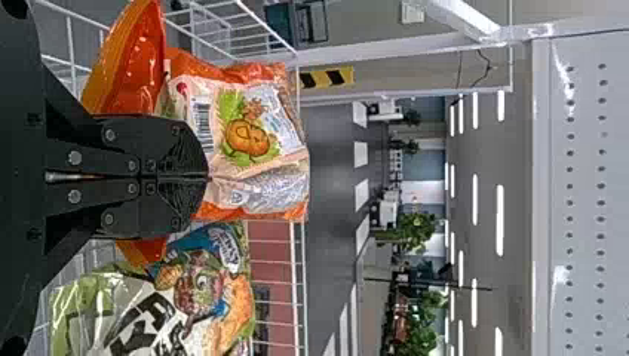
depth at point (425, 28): 1.9 metres
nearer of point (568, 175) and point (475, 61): point (568, 175)
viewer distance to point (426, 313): 6.5 metres
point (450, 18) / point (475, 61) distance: 1.8 metres
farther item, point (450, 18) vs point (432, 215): point (432, 215)
